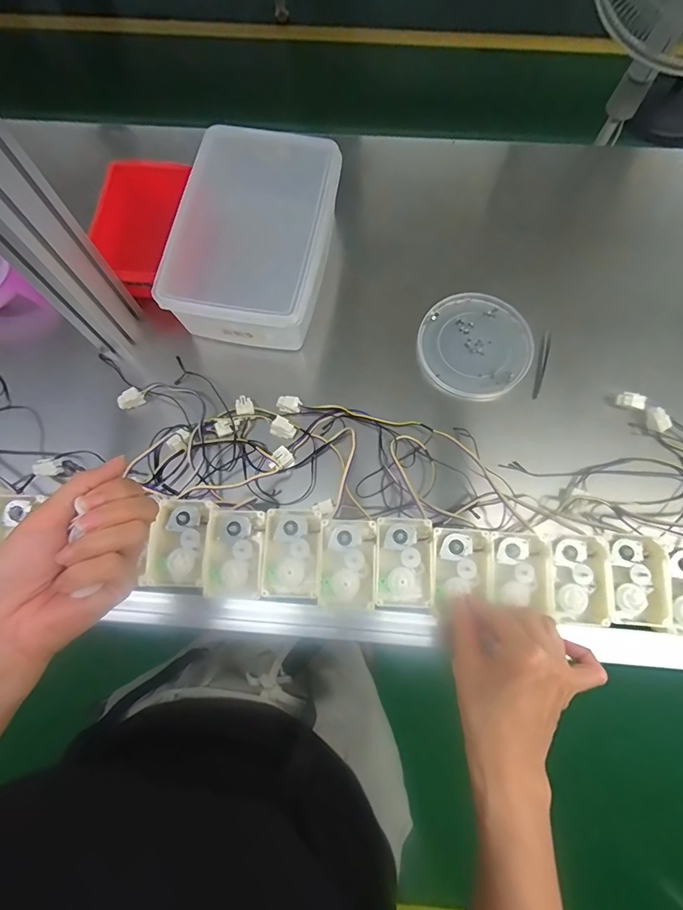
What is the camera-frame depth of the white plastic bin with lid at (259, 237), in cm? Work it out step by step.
Edge pixels: (275, 131), (222, 342)
Real span across the view ≈ 30.2 cm
Span in the image = √((275 − 222)² + (342 − 131)²) = 218 px
Focal length ≈ 430 px
Depth = focal length × real span ÷ span in the image = 430 × 30.2 ÷ 218 = 59.6 cm
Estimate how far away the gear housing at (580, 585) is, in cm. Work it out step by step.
Edge pixels: (579, 536), (583, 623)
Real span across the view ≈ 8.1 cm
Span in the image = √((583 − 579)² + (623 − 536)²) = 87 px
Depth = focal length × real span ÷ span in the image = 430 × 8.1 ÷ 87 = 40.0 cm
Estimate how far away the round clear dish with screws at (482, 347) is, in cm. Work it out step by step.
Edge pixels: (416, 347), (534, 347)
Real span across the view ≈ 17.0 cm
Span in the image = 534 − 416 = 118 px
Depth = focal length × real span ÷ span in the image = 430 × 17.0 ÷ 118 = 61.9 cm
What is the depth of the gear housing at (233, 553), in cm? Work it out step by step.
Edge pixels: (236, 510), (229, 598)
Real span across the view ≈ 8.0 cm
Span in the image = √((236 − 229)² + (598 − 510)²) = 88 px
Depth = focal length × real span ÷ span in the image = 430 × 8.0 ÷ 88 = 39.1 cm
